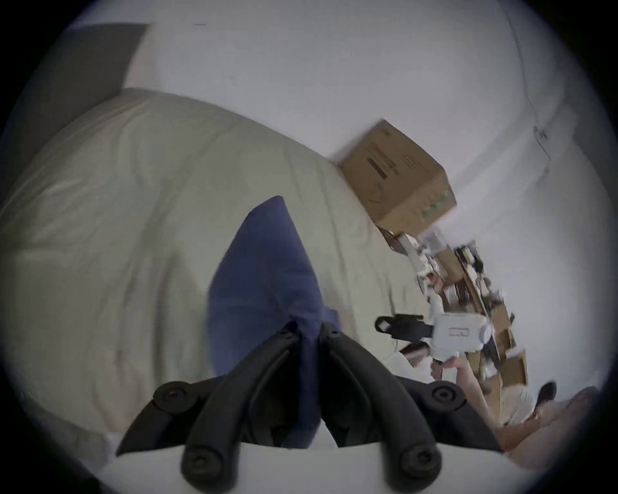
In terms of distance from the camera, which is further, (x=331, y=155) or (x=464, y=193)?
(x=464, y=193)

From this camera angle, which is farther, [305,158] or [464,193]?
[464,193]

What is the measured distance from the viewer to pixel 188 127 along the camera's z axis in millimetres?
455

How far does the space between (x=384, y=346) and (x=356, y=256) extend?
310 millimetres

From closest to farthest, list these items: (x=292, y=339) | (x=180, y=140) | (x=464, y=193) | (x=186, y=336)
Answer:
(x=292, y=339), (x=186, y=336), (x=180, y=140), (x=464, y=193)

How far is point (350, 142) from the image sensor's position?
1131 mm

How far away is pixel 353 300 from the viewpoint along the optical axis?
47.1cm

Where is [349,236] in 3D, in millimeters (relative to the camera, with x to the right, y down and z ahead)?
(150, -41, 671)

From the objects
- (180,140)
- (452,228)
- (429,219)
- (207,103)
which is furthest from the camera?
(452,228)

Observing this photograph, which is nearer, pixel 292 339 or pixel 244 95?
pixel 292 339

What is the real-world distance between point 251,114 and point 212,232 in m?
0.864

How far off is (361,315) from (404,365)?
237 mm

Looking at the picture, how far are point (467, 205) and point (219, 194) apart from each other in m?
2.903

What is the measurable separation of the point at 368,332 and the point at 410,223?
34.50 inches

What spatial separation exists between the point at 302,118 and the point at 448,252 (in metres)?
1.845

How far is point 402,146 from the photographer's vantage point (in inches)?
34.89

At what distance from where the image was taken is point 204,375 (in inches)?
7.12

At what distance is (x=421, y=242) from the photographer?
1.295 m

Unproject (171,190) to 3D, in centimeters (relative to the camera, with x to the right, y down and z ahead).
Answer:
(-29.3, -12.2, 30.4)

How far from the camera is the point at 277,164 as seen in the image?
26.10 inches

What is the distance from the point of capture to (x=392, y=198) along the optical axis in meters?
0.909

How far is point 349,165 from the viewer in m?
1.197

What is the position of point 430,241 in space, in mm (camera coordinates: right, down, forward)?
(1000, -56, 1297)
